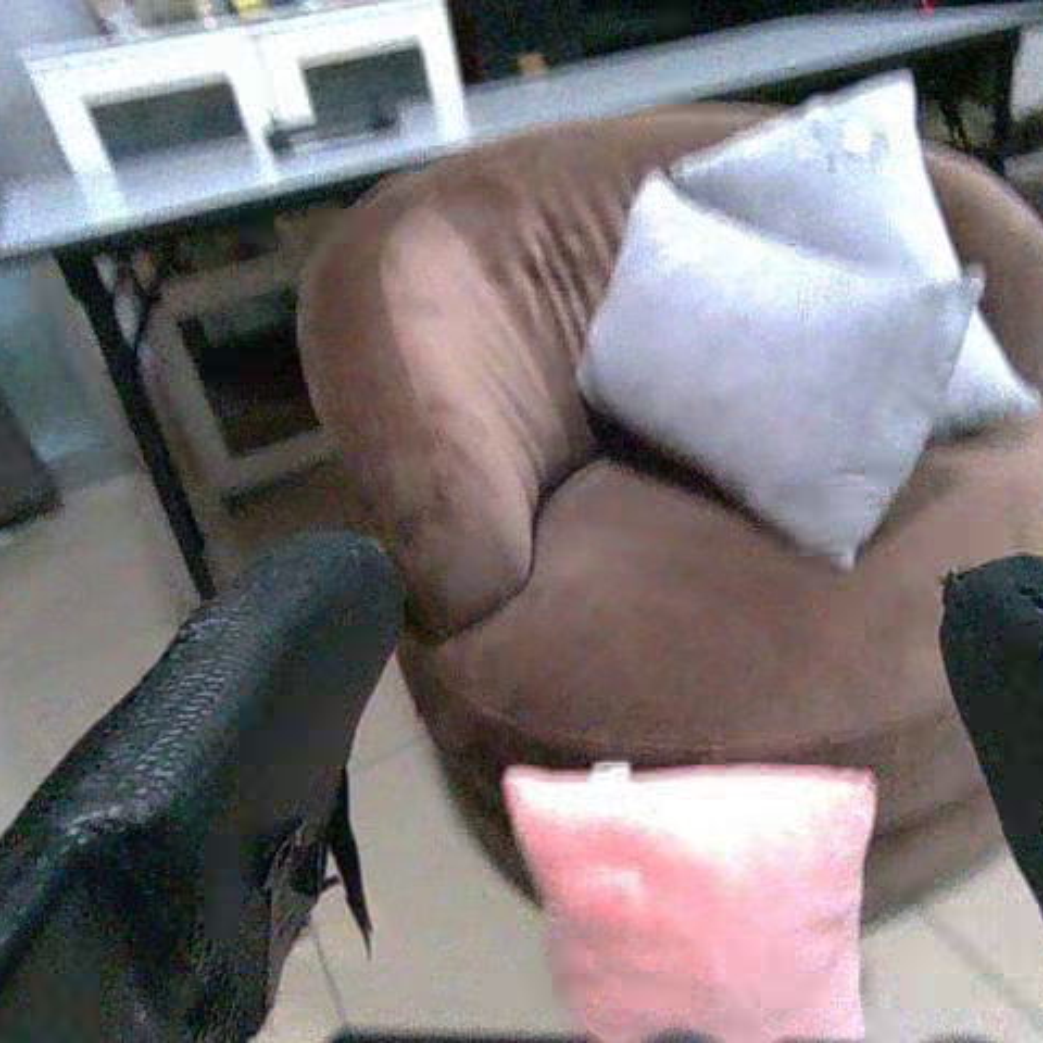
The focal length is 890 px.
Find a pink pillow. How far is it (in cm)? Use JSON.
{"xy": [700, 889], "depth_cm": 64.5}
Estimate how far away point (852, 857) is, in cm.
64.0
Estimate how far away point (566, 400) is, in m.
1.017
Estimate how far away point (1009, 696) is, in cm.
8.7
